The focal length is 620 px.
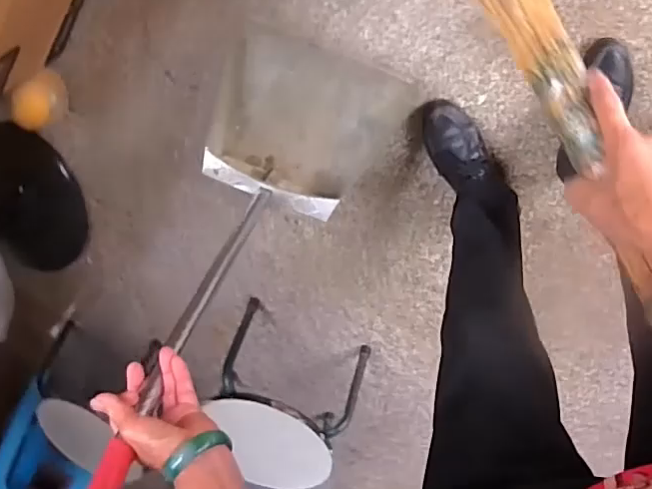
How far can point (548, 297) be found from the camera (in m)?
1.103

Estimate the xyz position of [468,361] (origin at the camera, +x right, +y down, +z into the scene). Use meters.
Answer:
(0.141, 0.119, 0.603)

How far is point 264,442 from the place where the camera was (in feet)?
3.559

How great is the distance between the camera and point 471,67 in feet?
2.939

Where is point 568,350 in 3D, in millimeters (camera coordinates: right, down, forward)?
(485, 221, 1172)

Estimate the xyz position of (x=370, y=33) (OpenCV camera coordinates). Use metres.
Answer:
(0.060, -0.316, 0.891)

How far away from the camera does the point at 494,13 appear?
458 mm

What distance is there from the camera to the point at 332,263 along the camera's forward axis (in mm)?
1178

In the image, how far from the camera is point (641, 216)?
1.151ft

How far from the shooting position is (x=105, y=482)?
0.424 m

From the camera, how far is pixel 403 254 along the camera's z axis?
112.8 cm

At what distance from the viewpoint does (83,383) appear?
1.535m
